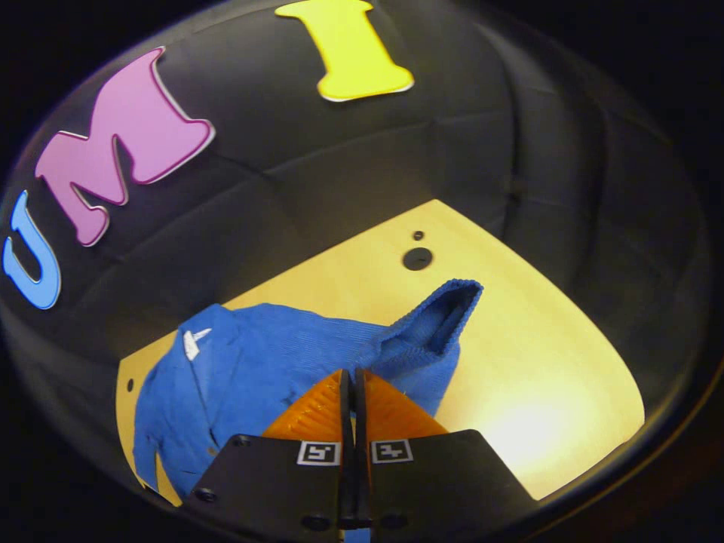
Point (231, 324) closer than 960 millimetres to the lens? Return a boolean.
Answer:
True
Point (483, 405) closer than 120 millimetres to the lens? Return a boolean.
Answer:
False
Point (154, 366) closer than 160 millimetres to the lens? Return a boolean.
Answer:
False
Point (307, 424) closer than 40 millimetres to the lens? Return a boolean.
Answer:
False
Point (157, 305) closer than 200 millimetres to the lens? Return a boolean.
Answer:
False
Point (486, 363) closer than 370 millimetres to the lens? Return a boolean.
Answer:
True
